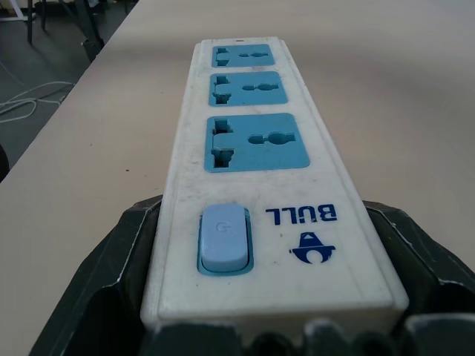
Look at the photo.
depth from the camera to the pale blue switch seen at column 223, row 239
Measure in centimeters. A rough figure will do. 7 cm.
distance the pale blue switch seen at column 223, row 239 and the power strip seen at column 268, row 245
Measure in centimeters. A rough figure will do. 1 cm.
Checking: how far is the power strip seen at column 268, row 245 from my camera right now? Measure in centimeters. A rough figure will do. 7 cm.
